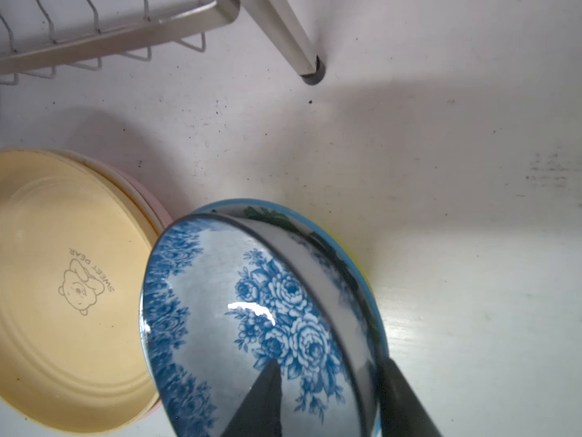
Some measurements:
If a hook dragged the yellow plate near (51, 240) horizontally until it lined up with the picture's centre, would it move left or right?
right
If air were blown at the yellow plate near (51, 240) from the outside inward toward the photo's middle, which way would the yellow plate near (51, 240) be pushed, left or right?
right
